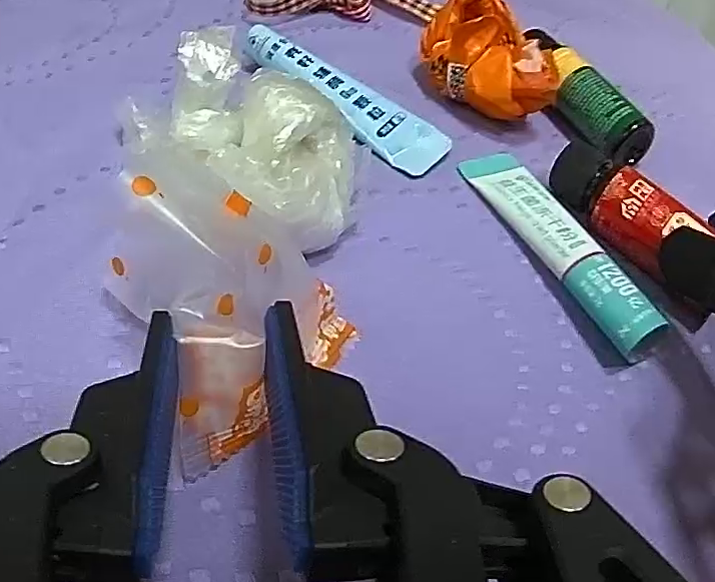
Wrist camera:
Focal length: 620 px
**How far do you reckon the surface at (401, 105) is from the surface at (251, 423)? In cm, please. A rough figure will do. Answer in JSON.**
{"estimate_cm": 14}

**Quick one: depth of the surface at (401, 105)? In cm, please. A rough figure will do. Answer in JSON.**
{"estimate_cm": 22}

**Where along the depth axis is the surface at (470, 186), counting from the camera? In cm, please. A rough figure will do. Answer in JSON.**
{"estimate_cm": 20}

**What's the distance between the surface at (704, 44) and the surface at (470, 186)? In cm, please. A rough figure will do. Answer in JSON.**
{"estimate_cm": 23}

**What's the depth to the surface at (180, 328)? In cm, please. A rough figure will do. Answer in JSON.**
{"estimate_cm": 11}

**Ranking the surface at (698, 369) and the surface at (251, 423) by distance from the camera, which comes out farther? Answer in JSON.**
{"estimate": "surface at (698, 369)"}

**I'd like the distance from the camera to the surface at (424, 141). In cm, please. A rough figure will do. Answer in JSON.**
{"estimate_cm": 20}

